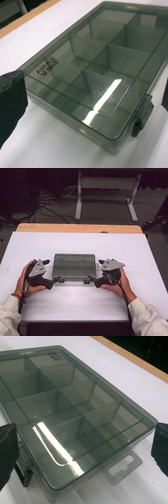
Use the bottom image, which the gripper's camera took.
Of the two, the latch at 24,474 and the surface at 30,378, which is closest to the camera? the latch at 24,474
Would you say the surface at 119,456 sits under 20 cm away from the camera? Return a boolean. true
Please report the distance between the lens and the surface at 133,429. Measure in cm. 15.7 cm
What's the straight distance from the latch at 24,474 over to the surface at 39,493? Measure in cm. 3.0 cm
